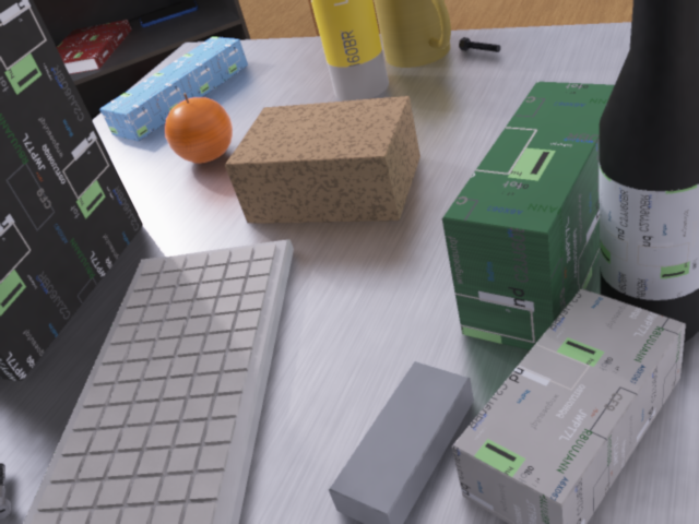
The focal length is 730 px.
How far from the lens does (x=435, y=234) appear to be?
56.5 centimetres

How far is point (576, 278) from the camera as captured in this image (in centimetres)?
45.6

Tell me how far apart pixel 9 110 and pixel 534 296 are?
38.8cm

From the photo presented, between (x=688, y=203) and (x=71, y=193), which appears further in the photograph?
(x=71, y=193)

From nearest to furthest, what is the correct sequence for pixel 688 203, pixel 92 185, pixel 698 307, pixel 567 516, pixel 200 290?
pixel 567 516
pixel 688 203
pixel 698 307
pixel 200 290
pixel 92 185

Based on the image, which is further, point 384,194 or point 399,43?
point 399,43

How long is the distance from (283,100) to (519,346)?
0.460 metres

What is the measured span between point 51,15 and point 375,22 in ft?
4.597

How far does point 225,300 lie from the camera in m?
0.531

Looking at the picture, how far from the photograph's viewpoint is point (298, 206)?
0.606 meters

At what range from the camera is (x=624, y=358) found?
1.234 ft

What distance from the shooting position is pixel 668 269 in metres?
0.394

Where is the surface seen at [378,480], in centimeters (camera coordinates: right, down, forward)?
(1.5, 11.5, 38.0)

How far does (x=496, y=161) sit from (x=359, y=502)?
8.61 inches

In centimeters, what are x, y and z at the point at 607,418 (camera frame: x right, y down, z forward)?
(12.5, 7.6, 35.1)

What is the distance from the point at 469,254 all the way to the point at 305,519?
0.175m

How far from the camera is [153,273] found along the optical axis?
1.901 feet

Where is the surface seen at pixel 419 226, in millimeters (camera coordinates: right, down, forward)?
(56, -28, 577)

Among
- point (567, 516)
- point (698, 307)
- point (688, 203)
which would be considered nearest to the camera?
point (567, 516)

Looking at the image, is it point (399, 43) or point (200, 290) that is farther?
point (399, 43)

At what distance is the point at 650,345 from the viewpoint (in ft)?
1.243

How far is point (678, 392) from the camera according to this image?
1.335 feet

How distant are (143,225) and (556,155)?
392mm
